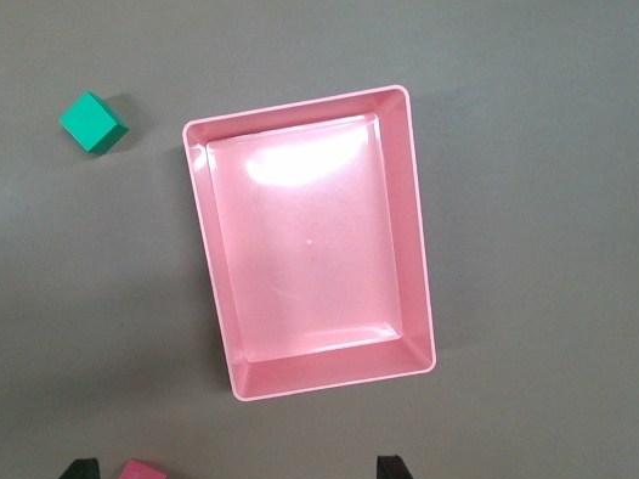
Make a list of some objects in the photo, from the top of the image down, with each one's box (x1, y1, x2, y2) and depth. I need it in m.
1. pink plastic tray: [183, 86, 435, 400], 0.605 m
2. green cube: [60, 91, 129, 154], 0.536 m

